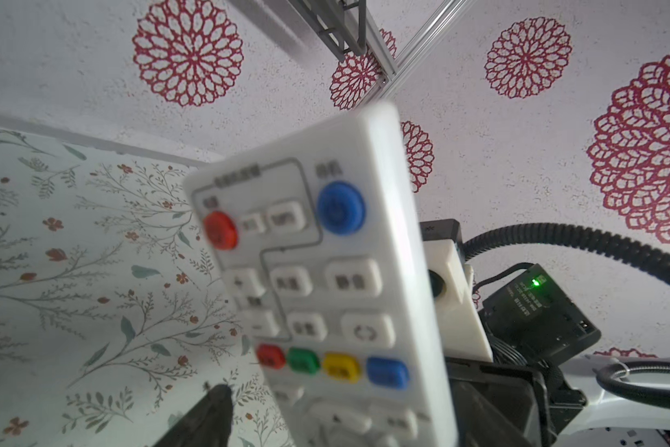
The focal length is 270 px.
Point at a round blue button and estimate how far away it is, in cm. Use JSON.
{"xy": [340, 207], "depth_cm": 5.8}
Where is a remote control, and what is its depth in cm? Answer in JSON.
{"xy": [336, 296], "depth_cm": 6.8}
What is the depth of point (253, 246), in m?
0.070
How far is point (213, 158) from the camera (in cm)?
62.9
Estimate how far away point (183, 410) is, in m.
0.295
